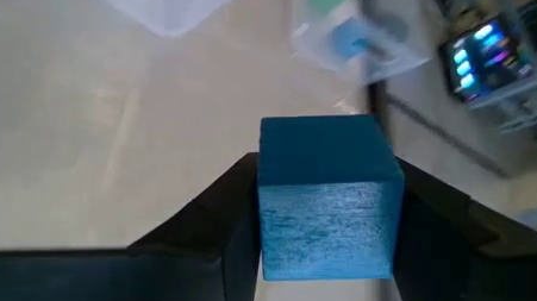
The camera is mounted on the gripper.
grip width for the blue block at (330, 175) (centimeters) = 3.0
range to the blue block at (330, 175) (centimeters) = 8.2
